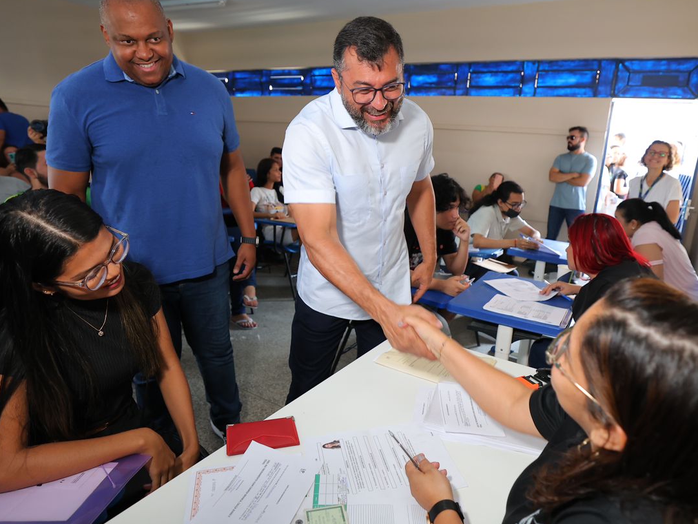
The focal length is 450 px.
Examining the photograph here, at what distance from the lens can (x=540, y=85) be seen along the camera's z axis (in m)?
5.82

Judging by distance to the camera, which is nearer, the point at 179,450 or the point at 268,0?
the point at 179,450

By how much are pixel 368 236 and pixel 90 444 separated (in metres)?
1.02

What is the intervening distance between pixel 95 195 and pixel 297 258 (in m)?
4.23

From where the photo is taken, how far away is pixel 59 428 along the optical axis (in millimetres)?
1227

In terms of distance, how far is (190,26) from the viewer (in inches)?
327

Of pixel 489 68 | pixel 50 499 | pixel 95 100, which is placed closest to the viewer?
pixel 50 499

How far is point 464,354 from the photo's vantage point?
1.20 metres

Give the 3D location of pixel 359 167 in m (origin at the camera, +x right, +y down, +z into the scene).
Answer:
(0.04, -0.34, 1.58)

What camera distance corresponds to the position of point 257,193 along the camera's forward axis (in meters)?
5.11

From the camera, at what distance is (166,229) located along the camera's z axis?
1750 mm

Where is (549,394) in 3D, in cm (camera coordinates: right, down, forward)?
(46, 30, 100)

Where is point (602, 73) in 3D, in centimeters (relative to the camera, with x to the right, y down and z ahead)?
(319, -236, 534)

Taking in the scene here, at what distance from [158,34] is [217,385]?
4.67 ft

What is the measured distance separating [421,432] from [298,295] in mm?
890

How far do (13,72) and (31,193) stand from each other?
7.52m

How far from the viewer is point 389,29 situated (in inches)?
54.8

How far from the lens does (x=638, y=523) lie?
512mm

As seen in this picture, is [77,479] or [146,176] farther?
[146,176]

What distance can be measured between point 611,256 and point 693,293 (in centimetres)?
141

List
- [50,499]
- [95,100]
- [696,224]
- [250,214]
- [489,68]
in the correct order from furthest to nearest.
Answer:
[489,68]
[696,224]
[250,214]
[95,100]
[50,499]

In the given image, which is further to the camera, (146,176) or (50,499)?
(146,176)

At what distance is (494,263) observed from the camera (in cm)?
298
